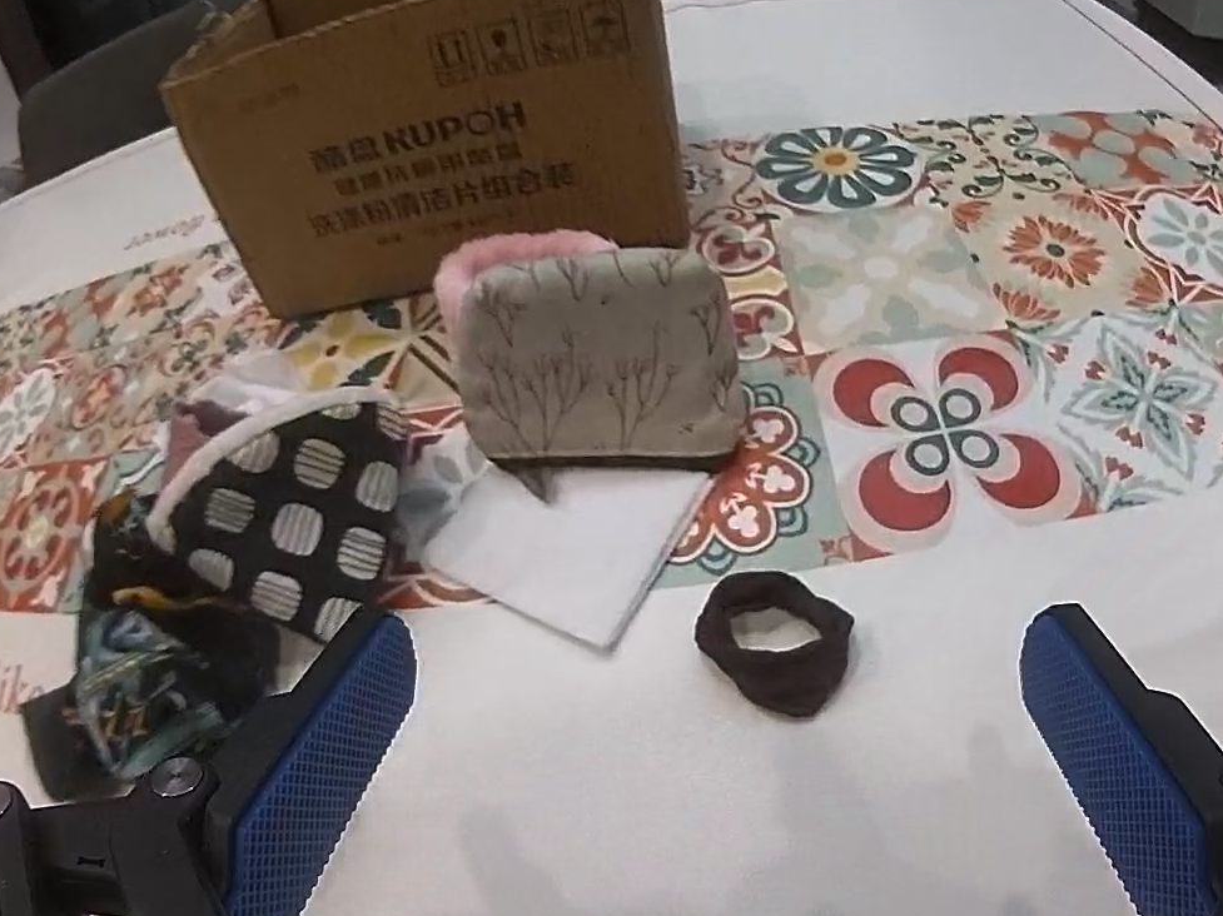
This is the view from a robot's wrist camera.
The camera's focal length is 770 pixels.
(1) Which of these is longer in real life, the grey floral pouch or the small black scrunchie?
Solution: The grey floral pouch.
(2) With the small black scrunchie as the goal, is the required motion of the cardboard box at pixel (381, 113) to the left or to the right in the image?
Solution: Right.
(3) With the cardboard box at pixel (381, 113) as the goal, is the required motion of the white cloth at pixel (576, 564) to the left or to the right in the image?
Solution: Left.
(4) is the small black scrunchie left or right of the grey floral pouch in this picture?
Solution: Right.
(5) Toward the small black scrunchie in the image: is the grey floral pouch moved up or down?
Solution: Down.
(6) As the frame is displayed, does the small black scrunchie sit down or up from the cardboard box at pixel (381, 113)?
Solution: Down.
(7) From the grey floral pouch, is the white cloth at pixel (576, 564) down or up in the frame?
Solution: Down.
